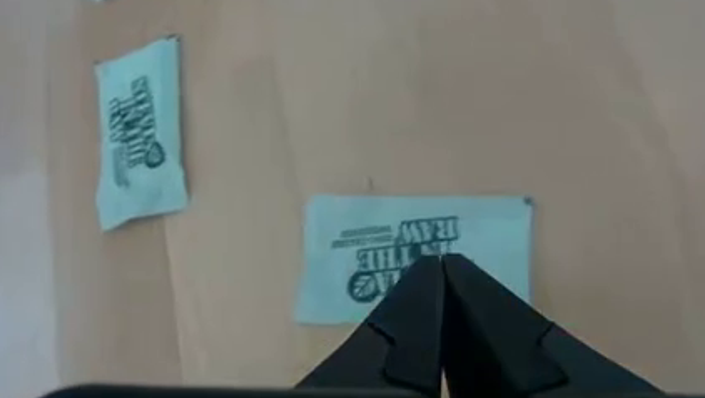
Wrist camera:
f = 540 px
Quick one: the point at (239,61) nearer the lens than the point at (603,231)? no
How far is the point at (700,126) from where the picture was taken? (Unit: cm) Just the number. 12.4
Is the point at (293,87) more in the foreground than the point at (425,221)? no
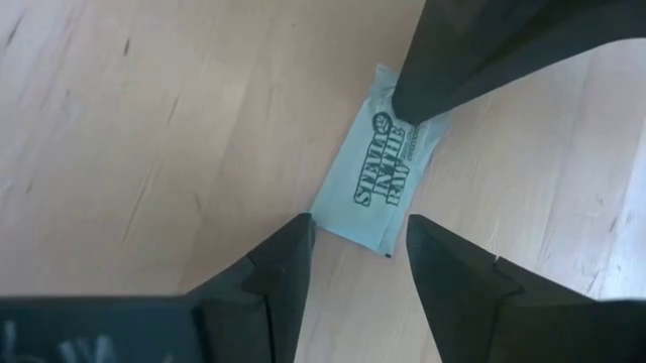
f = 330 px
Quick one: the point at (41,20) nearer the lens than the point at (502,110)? yes
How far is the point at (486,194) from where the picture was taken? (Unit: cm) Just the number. 13.1
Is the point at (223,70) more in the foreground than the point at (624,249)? yes
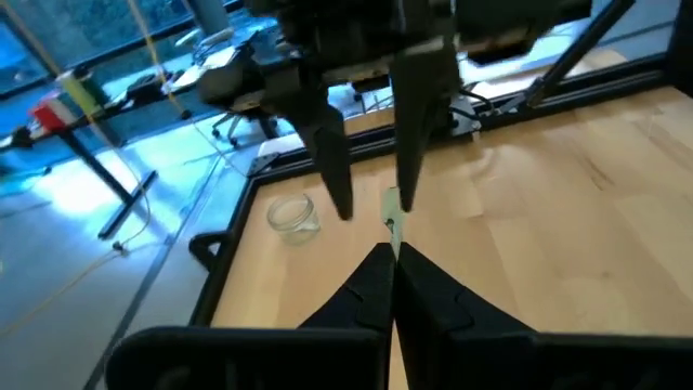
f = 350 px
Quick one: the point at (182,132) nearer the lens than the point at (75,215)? no
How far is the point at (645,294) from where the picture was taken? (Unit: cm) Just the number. 33.2
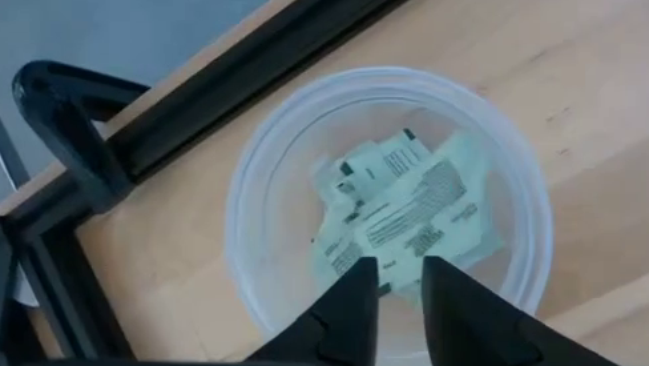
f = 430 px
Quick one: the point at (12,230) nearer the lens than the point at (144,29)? yes
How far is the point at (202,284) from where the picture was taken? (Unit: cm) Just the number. 22.3
